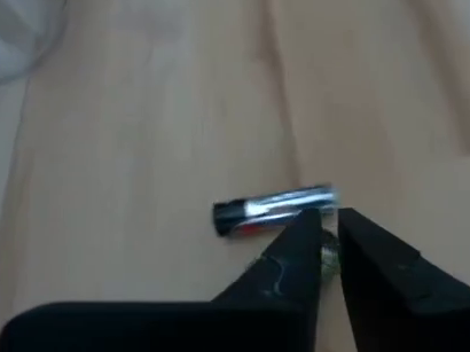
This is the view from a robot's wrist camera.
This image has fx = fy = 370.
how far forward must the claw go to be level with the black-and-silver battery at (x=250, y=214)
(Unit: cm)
Still 3.0 cm.
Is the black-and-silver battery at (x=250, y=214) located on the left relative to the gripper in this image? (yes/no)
Yes.
